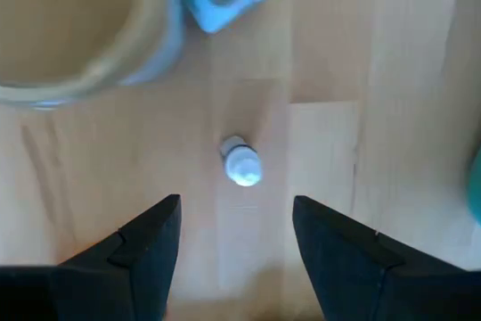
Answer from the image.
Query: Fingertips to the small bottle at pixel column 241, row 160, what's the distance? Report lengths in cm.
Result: 4.0
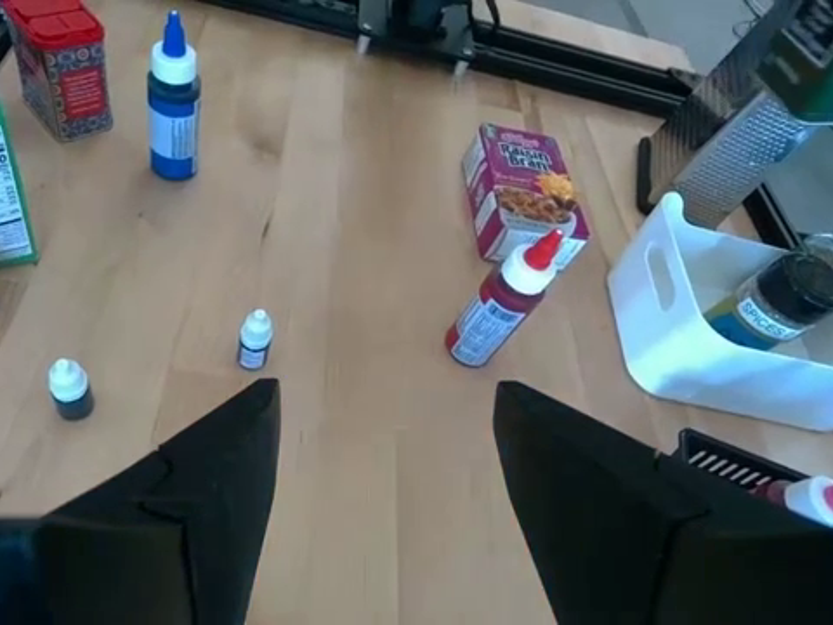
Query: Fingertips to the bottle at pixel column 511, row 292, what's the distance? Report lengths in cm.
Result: 23.6
